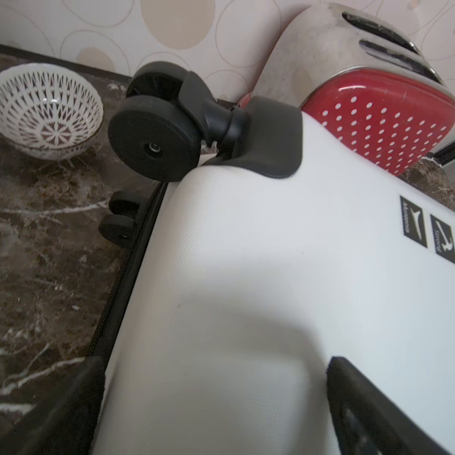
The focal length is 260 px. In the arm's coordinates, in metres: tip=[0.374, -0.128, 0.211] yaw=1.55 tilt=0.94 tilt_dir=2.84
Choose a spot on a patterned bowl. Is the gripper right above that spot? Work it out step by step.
Patterned bowl: pixel (42, 113)
Going straight down, the gripper lands at: (215, 371)
Offset right in the image ≈ -0.153 m
Offset up in the image ≈ 0.255 m
Image right, in the arm's axes = (cos(yaw), sin(yaw)) = (cos(1.55), sin(1.55)) = (0.021, 1.000)
Image up, in the arm's axes = (-sin(yaw), cos(yaw)) = (-1.000, 0.021)
Move = offset right × image right + offset up × image up = -0.153 × (0.021, 1.000) + 0.255 × (-1.000, 0.021) = (-0.258, -0.148) m
Target = tip + move = (0.374, -0.128) + (-0.258, -0.148) = (0.116, -0.276) m
Distance to move = √((-0.258)² + (-0.148)²) = 0.297 m
Lined up (within 0.02 m)? 0.297 ≥ 0.02, so no
